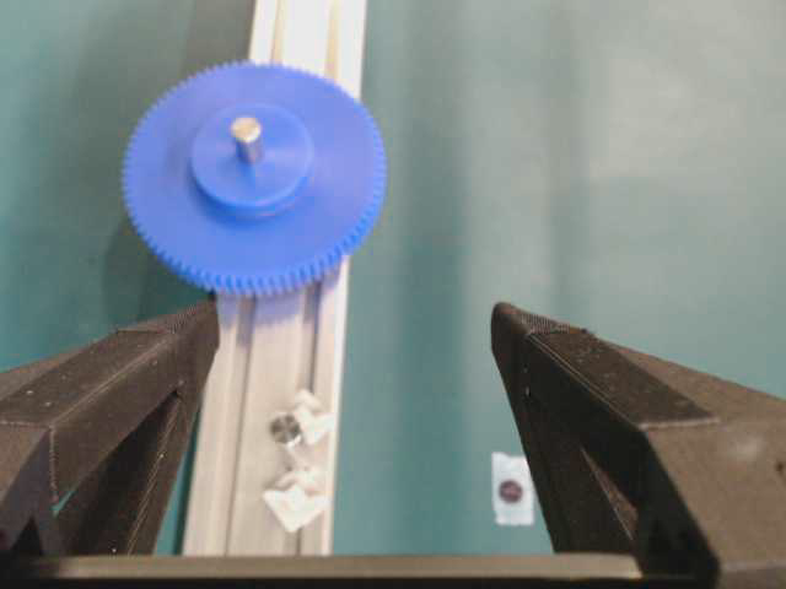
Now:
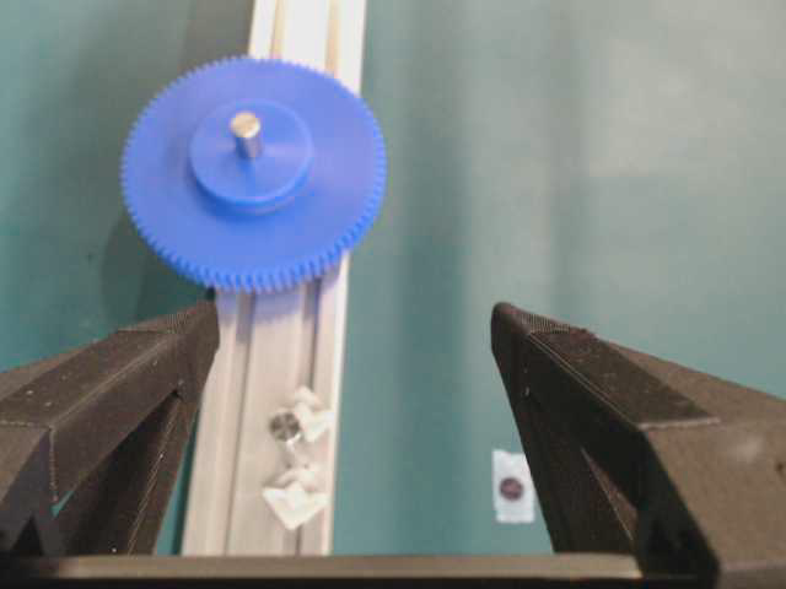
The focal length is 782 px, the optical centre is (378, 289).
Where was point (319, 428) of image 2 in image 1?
[320, 431]
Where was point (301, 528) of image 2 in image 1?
[301, 530]
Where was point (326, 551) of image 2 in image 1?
[326, 552]
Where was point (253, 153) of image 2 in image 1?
[254, 157]
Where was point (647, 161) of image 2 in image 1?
[646, 164]
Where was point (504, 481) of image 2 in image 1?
[503, 484]
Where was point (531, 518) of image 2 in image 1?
[530, 520]
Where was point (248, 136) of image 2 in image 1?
[249, 140]
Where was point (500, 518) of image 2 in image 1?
[499, 520]
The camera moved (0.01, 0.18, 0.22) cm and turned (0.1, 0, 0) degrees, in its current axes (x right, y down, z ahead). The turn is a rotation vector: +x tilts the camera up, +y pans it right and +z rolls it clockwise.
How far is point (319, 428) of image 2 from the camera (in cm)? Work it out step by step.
In image 1: (320, 431)
Lens distortion: small
Without the rotation = (320, 431) rotated by (-0.1, 0, 0) degrees = (320, 432)
Disparity in y = 432 - 428 = 4 px, too small to triangulate
Estimated depth ≈ 34.3 cm
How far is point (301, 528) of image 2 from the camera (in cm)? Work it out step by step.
In image 1: (301, 530)
Lens distortion: small
Without the rotation = (301, 530) rotated by (-0.1, 0, 0) degrees = (301, 531)
Disparity in y = 531 - 528 = 3 px, too small to triangulate
Estimated depth ≈ 33.7 cm
